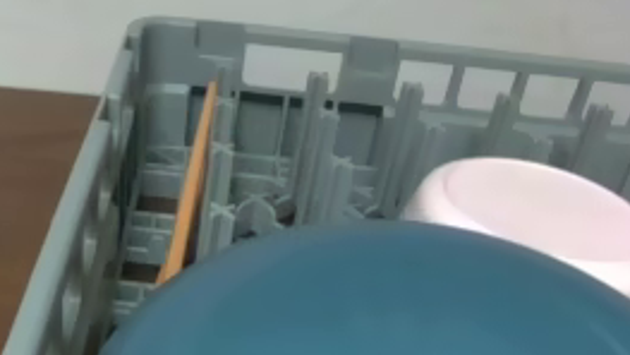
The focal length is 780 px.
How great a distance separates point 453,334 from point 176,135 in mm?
319

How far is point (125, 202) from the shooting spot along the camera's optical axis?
1.339 feet

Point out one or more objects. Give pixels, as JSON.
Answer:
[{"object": "pink bowl", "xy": [537, 229]}]

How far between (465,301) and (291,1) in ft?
1.332

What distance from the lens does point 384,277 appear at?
230mm

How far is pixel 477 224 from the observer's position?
317 mm

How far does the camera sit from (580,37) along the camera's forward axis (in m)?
0.634

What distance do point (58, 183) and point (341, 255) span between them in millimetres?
293

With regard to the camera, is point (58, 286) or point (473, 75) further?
point (473, 75)

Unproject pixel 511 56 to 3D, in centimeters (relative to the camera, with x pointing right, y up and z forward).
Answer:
(11.5, 7.3, 50.7)

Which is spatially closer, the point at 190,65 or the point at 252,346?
the point at 252,346

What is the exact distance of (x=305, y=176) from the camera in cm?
47.9

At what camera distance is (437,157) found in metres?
0.526

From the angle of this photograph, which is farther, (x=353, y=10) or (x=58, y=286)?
(x=353, y=10)

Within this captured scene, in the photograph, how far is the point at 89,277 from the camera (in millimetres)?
293

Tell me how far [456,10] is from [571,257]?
13.47 inches

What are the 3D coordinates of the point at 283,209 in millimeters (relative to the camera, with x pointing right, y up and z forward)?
(-20, -20, 474)

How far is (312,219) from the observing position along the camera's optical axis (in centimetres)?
45.9
